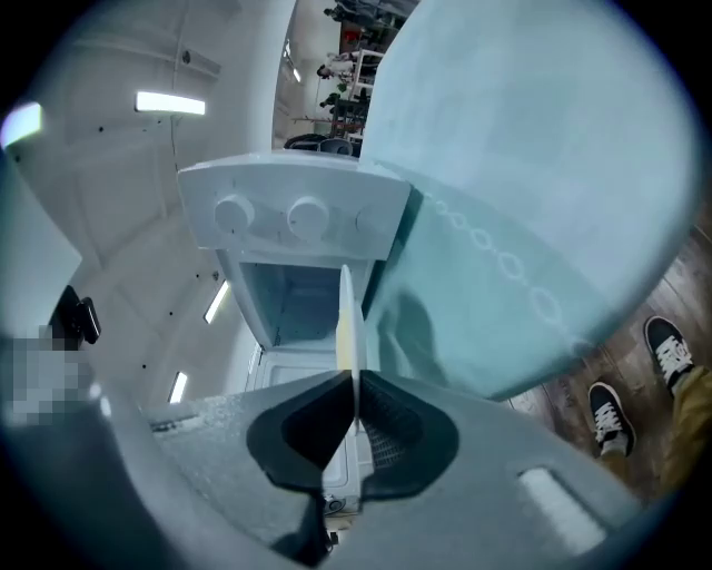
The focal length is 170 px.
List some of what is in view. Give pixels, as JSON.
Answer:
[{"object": "plate", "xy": [347, 316]}]

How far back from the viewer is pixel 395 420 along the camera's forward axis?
0.068 metres

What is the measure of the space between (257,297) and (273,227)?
0.213m

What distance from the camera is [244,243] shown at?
0.498ft

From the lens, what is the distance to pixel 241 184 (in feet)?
0.381

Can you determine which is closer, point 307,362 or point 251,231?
point 251,231

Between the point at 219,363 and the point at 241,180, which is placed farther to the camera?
the point at 219,363

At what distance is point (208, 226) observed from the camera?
0.132 meters

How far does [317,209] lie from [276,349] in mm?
415

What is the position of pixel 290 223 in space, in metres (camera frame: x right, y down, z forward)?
(-0.060, -0.057, 0.137)

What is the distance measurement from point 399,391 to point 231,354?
413.1 cm

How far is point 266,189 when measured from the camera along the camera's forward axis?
123 mm

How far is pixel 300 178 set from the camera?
126 millimetres

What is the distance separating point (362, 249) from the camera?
0.185m

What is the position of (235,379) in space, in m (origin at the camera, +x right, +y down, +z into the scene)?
(-2.412, 1.793, 2.618)

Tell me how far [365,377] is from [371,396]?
1.1 cm

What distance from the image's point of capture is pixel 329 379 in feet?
0.293

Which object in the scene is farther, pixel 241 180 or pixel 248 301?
pixel 248 301
